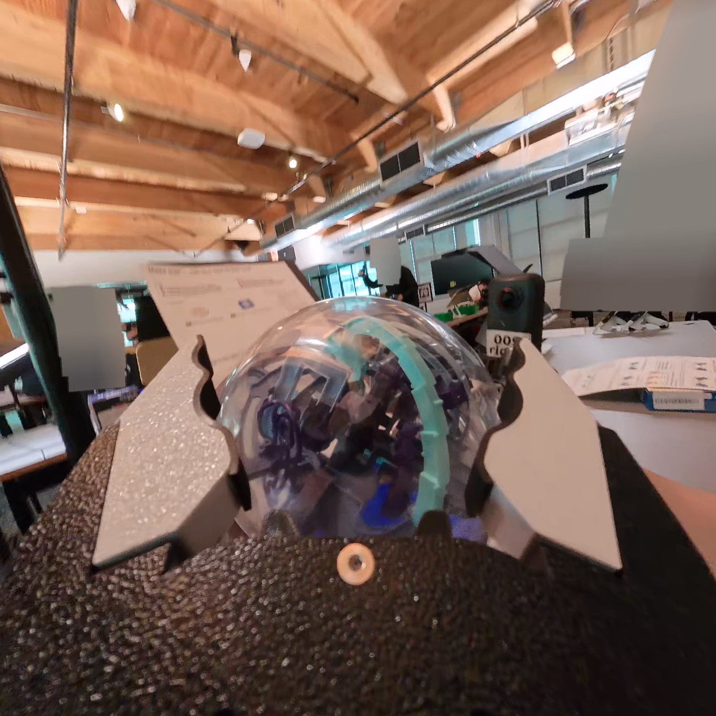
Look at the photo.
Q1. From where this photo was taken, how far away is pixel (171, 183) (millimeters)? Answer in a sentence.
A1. Pixel (171, 183) has a depth from the camera of 4719mm.

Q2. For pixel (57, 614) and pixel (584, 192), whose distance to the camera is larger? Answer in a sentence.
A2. Of the pair pixel (57, 614) and pixel (584, 192), the one farther out is pixel (584, 192).

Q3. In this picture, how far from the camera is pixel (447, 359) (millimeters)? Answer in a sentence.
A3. Seen from the camera, pixel (447, 359) lies at a depth of 147mm.

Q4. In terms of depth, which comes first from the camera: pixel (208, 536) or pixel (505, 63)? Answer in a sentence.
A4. Pixel (208, 536) and pixel (505, 63) differ in depth, and the closer of them is pixel (208, 536).

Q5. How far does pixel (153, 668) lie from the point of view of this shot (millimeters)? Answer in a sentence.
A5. From the lens, pixel (153, 668) is about 40mm away.

